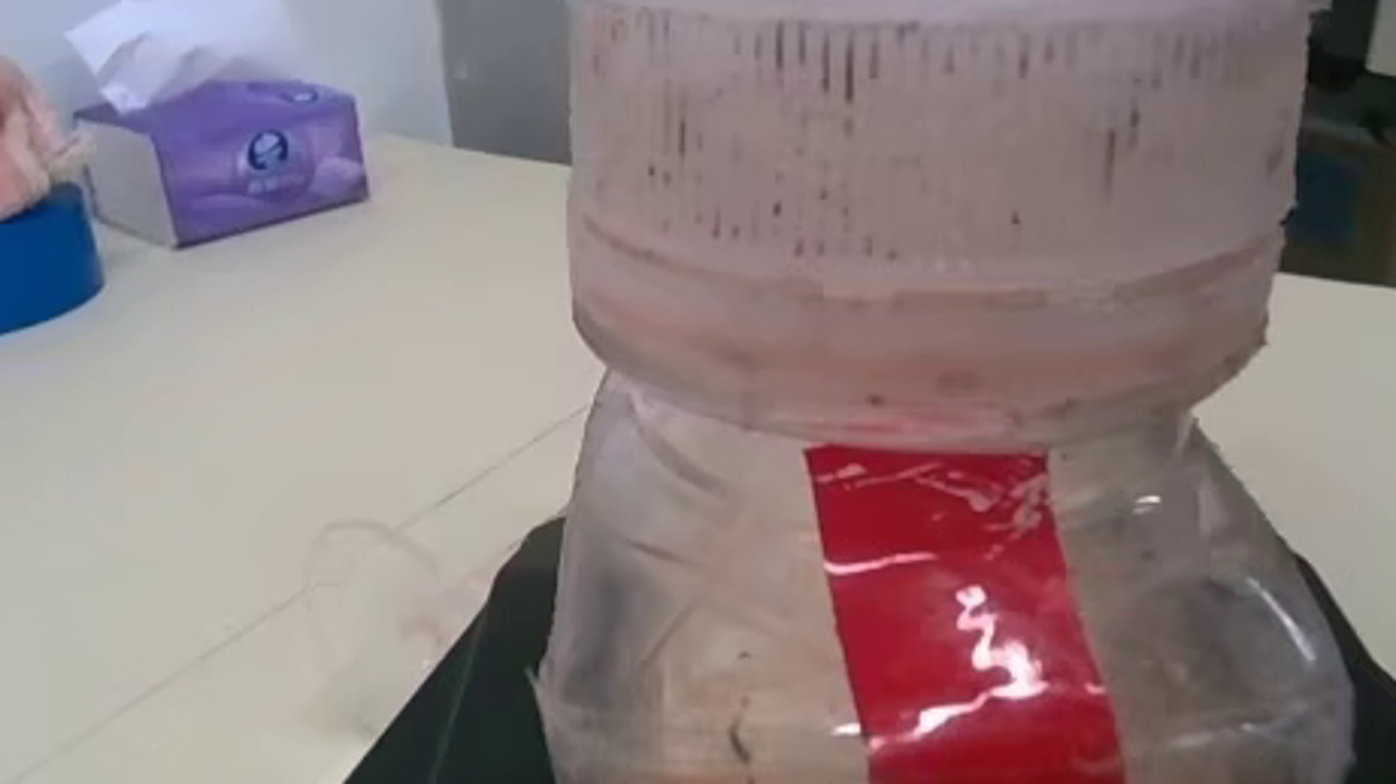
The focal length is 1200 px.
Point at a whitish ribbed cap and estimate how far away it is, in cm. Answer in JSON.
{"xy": [900, 198], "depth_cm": 5.5}
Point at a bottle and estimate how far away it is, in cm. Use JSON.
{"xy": [934, 434], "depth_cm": 5.9}
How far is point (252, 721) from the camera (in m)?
0.298
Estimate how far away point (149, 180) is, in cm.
63.5
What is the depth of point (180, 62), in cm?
65.7
